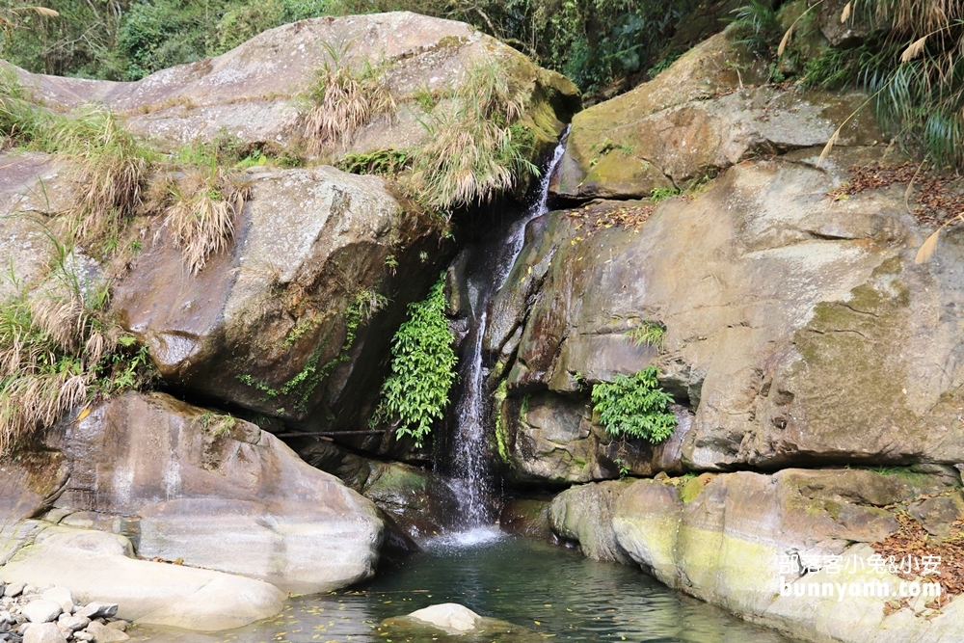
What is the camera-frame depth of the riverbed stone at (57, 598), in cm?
524.6
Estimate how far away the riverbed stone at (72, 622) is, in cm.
495.3
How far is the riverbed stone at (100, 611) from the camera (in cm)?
517.2
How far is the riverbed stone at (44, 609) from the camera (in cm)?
499.2
